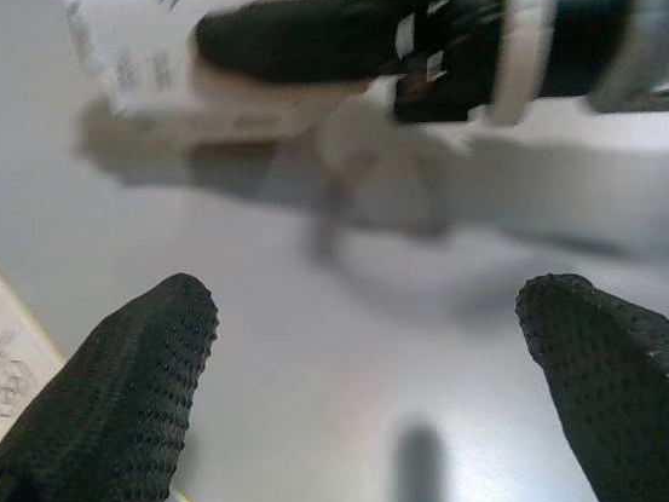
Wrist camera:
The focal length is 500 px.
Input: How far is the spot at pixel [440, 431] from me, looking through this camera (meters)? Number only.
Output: 0.156
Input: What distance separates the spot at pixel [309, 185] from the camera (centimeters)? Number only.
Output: 21.5
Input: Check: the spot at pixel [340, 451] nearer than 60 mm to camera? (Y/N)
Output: N.
